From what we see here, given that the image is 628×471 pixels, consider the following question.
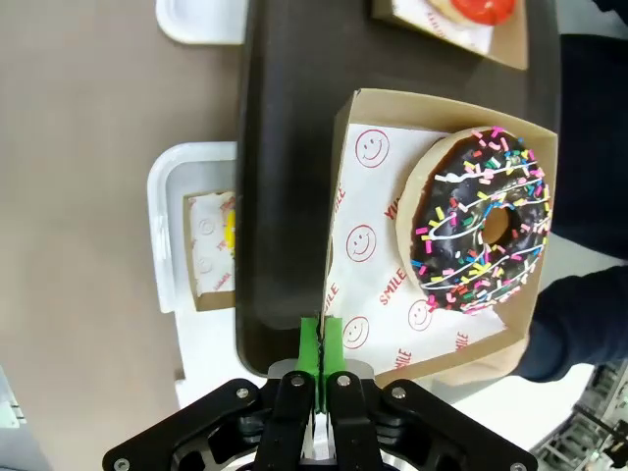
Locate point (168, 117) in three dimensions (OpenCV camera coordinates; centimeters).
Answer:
(-15.4, -13.3, 33.8)

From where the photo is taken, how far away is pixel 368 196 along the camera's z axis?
0.163 m

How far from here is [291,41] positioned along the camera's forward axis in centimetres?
16.9

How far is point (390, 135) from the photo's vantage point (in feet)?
0.528

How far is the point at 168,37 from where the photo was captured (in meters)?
0.311

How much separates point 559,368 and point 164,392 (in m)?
0.479

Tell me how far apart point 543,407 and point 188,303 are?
1296 millimetres

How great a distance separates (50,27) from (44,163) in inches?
6.01

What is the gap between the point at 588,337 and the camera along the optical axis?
29.7 cm

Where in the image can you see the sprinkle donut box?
[442, 225]

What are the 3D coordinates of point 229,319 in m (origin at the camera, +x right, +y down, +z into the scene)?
(-0.105, 0.094, 0.422)

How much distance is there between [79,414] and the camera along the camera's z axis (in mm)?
375

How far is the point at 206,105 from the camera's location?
1.150 ft

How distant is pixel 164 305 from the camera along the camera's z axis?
364 millimetres

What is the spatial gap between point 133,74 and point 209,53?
84 millimetres

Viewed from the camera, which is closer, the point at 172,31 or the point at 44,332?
the point at 172,31

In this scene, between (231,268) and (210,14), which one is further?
(231,268)

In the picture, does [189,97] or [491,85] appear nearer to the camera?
[491,85]
